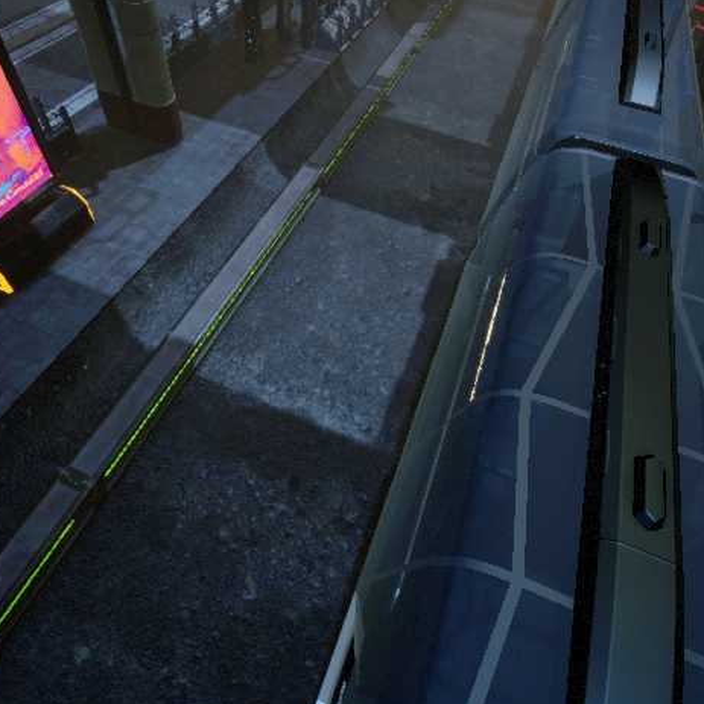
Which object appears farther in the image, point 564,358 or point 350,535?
point 350,535

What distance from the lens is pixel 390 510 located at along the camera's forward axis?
6.60 metres

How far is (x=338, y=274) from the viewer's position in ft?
41.3

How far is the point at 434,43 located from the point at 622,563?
23.0 meters

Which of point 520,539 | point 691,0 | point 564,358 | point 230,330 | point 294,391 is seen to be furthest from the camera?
point 691,0

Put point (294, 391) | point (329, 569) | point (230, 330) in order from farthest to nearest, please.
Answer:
point (230, 330) → point (294, 391) → point (329, 569)

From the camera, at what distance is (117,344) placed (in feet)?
34.0

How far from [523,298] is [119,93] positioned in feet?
39.5

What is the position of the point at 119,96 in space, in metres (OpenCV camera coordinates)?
(-6.22, -6.84, 12.27)

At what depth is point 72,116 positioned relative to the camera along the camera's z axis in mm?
13552

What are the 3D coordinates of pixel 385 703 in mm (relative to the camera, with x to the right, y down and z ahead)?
(362, 3884, 5839)

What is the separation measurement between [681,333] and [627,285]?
8120 mm

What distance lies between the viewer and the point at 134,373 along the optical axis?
10.4m

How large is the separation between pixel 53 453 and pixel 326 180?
1000cm

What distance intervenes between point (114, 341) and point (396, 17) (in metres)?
19.3

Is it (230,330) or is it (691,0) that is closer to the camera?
(230,330)

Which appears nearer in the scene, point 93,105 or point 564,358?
point 564,358

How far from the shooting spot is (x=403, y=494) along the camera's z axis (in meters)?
6.46

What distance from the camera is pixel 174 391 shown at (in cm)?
1016

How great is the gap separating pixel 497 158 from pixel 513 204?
9.38m

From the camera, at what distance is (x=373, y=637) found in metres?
6.19

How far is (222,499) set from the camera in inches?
367

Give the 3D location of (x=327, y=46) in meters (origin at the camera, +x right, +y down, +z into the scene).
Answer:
(-0.91, -11.29, 16.92)
